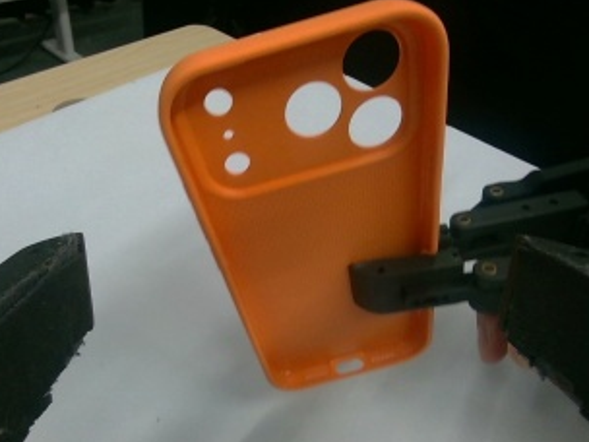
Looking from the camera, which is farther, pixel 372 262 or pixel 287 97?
pixel 372 262

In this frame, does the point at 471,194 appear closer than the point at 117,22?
Yes

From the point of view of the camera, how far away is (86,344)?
0.212 m

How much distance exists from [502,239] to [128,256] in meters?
0.202

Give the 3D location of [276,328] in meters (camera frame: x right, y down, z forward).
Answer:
(-0.008, 0.044, 0.174)

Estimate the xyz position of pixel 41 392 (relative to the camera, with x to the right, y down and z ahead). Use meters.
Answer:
(-0.042, 0.029, 0.067)

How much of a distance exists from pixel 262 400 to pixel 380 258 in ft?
0.349

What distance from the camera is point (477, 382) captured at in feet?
0.825

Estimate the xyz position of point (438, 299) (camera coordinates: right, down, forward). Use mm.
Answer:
(52, 29, 158)

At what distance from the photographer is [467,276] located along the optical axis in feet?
0.514

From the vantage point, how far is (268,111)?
0.393ft

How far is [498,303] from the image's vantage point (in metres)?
0.153

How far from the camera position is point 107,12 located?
6.489ft

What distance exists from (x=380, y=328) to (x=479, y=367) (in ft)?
0.361

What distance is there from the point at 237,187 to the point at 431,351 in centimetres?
18.4

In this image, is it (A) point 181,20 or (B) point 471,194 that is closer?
(B) point 471,194

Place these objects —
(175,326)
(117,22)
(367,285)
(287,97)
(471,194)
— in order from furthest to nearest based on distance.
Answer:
(117,22)
(471,194)
(175,326)
(367,285)
(287,97)

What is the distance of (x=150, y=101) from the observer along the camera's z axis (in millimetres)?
371

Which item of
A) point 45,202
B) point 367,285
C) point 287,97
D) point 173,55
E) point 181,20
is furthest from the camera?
point 181,20

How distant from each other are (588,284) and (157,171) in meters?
0.287

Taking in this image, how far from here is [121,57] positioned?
45.2 centimetres

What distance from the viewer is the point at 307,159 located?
0.435ft

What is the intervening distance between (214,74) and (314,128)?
0.292m
